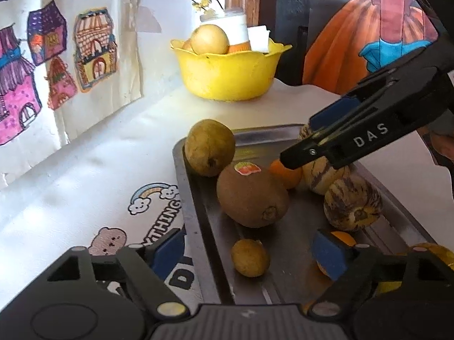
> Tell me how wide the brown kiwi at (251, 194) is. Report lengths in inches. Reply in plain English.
2.4 inches or so.
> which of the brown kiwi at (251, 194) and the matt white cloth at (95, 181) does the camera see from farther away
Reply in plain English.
The matt white cloth, it's more distant.
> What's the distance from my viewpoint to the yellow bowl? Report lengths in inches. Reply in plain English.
The camera is 15.7 inches from the yellow bowl.
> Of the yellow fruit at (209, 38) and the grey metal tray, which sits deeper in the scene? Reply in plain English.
The yellow fruit lies farther out.
